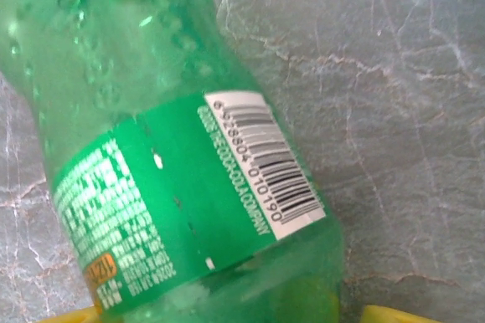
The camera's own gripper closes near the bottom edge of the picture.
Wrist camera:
Prompt: How should I move — left/right, up/down — so the gripper aims at the green bottle at (205, 236)? Measure in cm.
Response: left: 0.7; up: 3.7

